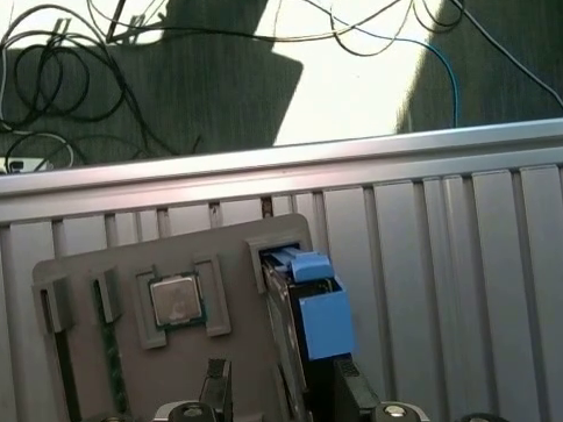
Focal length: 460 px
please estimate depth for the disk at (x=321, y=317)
Approx. 19.6 centimeters
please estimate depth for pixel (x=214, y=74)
Approx. 118.5 centimeters
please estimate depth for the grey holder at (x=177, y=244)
Approx. 33.9 centimeters
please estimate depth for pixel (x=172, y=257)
Approx. 33.7 centimeters
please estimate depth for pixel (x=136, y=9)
Approx. 117.0 centimeters
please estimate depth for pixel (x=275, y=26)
Approx. 120.1 centimeters
